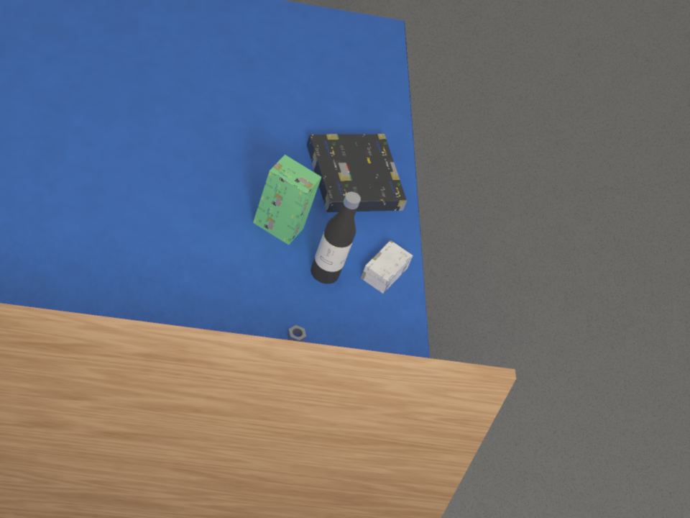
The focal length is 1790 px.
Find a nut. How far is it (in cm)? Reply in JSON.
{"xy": [298, 332], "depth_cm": 350.6}
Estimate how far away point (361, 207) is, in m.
3.752
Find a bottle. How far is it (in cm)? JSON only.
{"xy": [336, 242], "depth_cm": 351.6}
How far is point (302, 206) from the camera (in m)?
3.567
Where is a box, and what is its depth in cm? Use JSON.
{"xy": [386, 266], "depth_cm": 362.5}
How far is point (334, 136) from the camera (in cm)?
383.9
